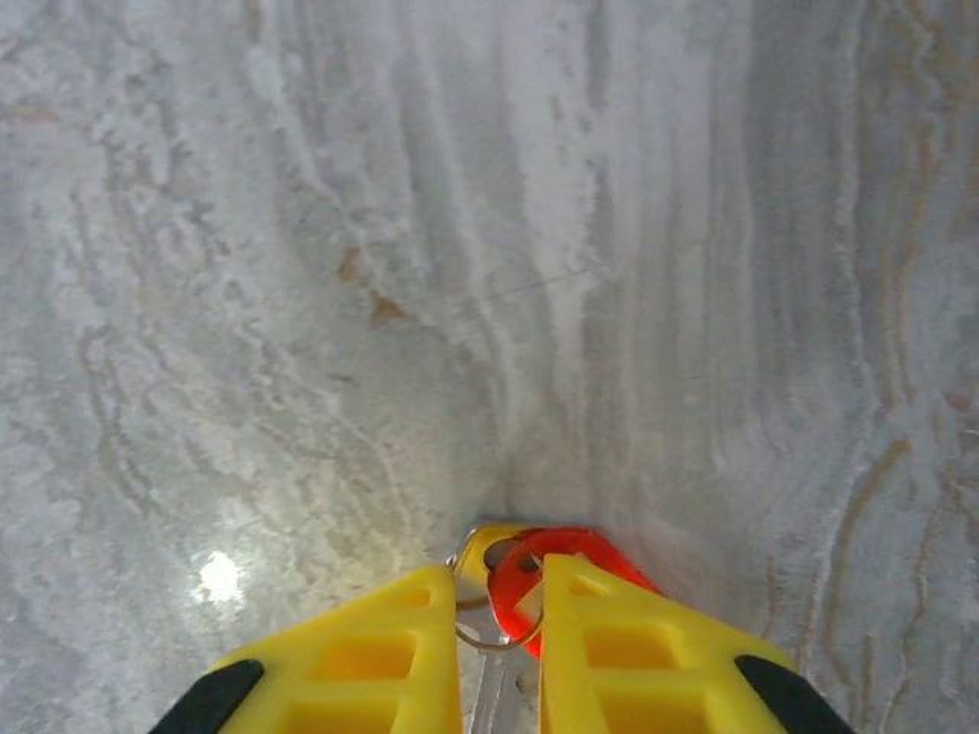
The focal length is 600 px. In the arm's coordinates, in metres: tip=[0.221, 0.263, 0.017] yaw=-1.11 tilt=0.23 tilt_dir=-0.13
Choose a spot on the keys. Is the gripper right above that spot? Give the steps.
Keys: at (577, 551)
Where the gripper would land: (497, 588)
Offset right in the picture: about 0.014 m
Offset up in the picture: about 0.005 m
Picture right, in the arm's axes = (cos(yaw), sin(yaw)) = (cos(-1.11), sin(-1.11)) = (0.445, -0.896)
Picture up, in the arm's axes = (-sin(yaw), cos(yaw)) = (0.896, 0.445)
Move = offset right * picture right + offset up * picture up = 0.014 * (0.445, -0.896) + 0.005 * (0.896, 0.445) = (0.011, -0.010) m
Target = tip + move = (0.221, 0.263) + (0.011, -0.010) = (0.232, 0.253) m
Length of the move = sqrt(0.011^2 + (-0.010)^2) = 0.015 m
Lined up (within 0.02 m)? 0.015 < 0.02, so yes
